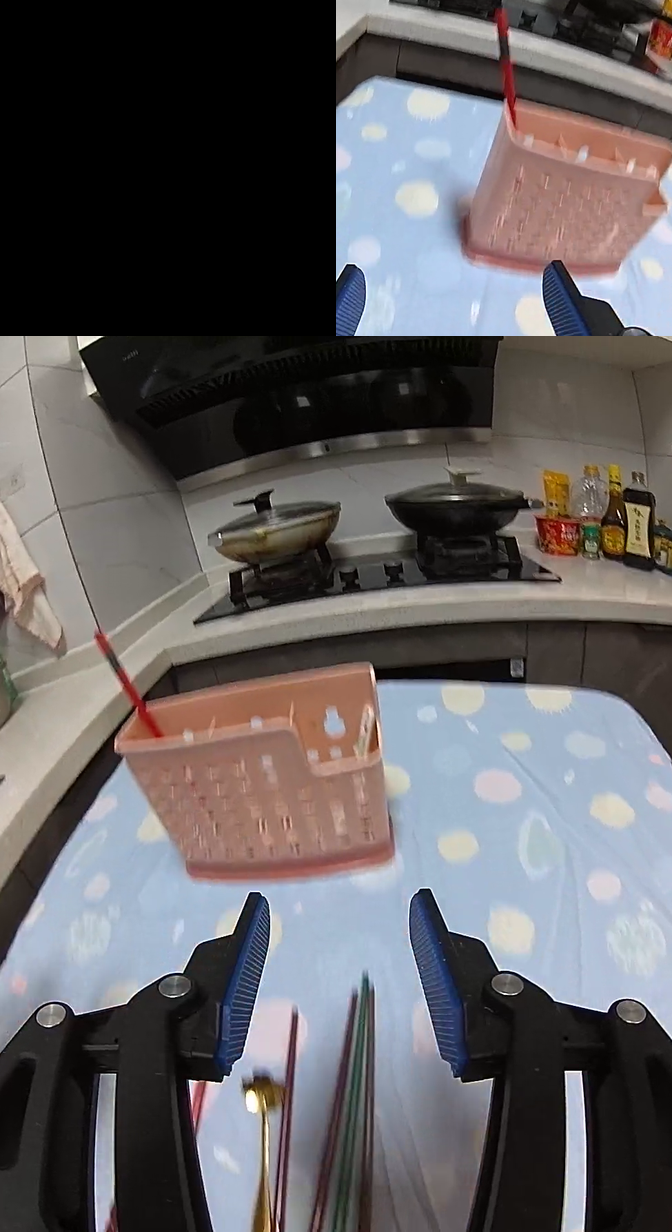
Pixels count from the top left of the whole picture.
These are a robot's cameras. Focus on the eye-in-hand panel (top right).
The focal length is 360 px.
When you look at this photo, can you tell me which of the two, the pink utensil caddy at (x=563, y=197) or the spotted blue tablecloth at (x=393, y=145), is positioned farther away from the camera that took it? the spotted blue tablecloth
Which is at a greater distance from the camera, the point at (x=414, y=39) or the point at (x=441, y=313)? the point at (x=414, y=39)
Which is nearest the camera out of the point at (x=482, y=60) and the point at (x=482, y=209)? the point at (x=482, y=209)
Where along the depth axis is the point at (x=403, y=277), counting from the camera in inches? 11.8 inches
